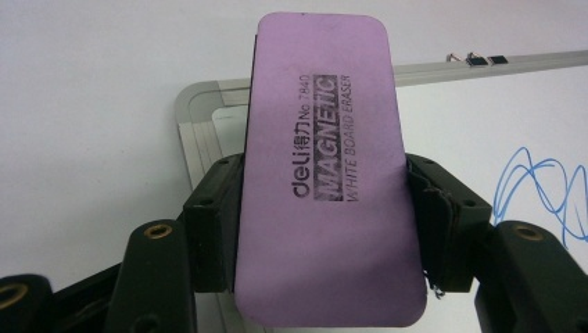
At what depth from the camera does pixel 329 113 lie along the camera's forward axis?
0.285 ft

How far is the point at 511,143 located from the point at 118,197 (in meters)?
0.240

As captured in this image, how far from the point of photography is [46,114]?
0.477 feet

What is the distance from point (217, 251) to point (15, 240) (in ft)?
0.336

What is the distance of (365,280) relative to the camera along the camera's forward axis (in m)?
0.076

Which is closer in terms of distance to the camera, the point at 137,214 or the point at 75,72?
the point at 137,214

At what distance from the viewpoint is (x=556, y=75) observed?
26.1 cm

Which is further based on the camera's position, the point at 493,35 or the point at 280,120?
the point at 493,35

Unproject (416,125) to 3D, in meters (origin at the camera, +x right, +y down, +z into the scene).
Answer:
(0.078, -0.025, 0.188)

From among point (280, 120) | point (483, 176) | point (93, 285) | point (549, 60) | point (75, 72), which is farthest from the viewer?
point (549, 60)

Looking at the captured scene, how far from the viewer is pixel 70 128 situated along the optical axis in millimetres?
145

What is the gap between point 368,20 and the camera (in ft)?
0.335

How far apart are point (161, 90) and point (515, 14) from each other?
1.186 feet

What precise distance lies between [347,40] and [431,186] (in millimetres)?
54

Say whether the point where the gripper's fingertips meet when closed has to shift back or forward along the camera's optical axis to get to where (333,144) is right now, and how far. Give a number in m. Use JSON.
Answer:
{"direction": "back", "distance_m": 0.029}

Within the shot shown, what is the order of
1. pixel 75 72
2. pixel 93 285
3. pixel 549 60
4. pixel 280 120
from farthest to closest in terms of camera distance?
1. pixel 549 60
2. pixel 75 72
3. pixel 280 120
4. pixel 93 285

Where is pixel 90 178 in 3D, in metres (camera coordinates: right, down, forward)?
(-0.092, 0.006, 0.136)

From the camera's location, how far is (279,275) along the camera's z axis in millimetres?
77

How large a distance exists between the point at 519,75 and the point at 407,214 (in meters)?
0.242

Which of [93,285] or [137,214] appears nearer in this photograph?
[93,285]

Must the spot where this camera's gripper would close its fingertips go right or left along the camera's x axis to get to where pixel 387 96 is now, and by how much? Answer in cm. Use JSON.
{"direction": "right", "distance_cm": 1.8}

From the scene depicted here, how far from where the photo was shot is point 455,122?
199 millimetres

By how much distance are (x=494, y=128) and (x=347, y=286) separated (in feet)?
0.622

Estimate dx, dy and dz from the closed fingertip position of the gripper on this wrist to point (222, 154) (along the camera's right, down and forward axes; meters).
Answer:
(-0.045, -0.012, 0.033)

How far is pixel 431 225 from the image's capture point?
0.077 metres

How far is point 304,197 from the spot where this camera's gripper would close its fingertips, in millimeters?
33

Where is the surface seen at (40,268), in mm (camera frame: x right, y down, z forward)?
(-98, 40, 116)
